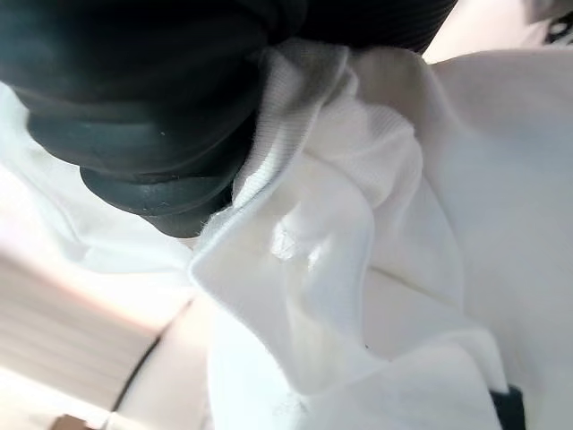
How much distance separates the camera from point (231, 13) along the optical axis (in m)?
0.062

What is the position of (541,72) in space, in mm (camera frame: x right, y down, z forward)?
(107, -63, 111)

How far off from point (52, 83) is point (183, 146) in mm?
27

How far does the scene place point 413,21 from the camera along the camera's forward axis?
0.320 feet

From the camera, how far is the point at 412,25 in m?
0.098

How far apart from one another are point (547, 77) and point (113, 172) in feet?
0.533

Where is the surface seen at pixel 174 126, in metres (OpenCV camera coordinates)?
(-0.023, -0.024, 0.067)

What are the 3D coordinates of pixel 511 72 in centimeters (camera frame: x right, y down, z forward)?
(9.5, -6.2, 11.2)

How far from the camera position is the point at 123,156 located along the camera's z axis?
0.229 ft

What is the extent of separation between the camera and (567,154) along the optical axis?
0.363ft

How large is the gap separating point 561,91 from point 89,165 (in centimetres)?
17.0

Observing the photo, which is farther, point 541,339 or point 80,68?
point 541,339

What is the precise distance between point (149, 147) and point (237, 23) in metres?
0.035

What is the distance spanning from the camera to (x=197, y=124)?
6.9cm

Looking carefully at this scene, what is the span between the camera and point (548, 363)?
0.107 meters

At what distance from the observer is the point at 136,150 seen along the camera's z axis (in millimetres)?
68

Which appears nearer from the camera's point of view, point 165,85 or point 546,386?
point 165,85

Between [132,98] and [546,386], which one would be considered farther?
[546,386]

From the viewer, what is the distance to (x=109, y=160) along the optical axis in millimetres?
71
